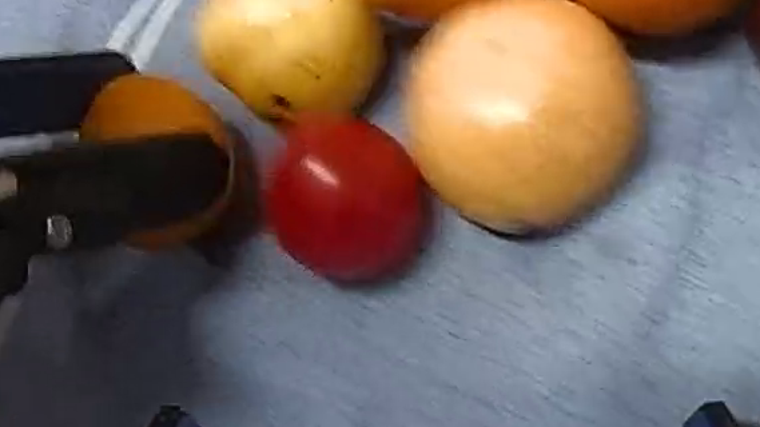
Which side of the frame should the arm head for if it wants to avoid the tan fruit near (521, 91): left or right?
left
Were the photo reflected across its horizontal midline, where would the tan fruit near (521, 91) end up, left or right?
right
